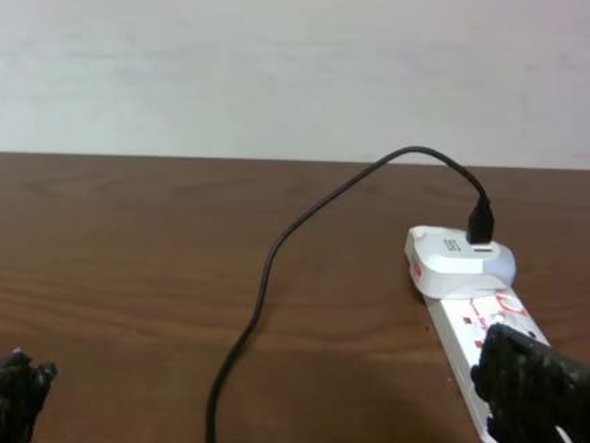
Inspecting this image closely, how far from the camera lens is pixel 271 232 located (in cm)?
46.4

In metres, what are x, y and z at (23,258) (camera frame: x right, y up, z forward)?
(-0.263, -0.036, 0.399)

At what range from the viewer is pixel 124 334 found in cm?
32.7

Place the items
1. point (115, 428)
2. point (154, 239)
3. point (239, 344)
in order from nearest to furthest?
point (115, 428)
point (239, 344)
point (154, 239)

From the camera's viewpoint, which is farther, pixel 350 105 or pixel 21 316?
pixel 350 105

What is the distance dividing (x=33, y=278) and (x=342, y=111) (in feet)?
1.371

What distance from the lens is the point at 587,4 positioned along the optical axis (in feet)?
1.729

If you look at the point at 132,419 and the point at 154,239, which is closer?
the point at 132,419

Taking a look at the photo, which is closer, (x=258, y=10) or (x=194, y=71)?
(x=258, y=10)

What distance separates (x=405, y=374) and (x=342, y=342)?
4.8 cm

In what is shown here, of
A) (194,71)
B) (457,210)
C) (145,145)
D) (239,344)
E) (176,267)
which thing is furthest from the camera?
(145,145)

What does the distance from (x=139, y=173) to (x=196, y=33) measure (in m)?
0.194

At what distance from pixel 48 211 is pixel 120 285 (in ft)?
0.583

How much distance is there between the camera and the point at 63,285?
37.0 centimetres

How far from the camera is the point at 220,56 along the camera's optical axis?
1.809ft

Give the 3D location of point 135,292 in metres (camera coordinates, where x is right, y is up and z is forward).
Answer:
(-0.138, -0.061, 0.369)

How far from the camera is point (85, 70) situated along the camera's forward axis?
558 millimetres

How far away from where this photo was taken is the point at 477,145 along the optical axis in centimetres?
61.7

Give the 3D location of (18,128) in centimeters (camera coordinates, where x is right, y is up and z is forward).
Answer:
(-40.6, 13.7, 60.2)

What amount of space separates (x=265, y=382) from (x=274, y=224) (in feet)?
0.678

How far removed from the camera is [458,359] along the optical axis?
1.021ft

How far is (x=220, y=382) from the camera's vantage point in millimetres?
295

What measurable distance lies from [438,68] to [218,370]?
44.9 cm
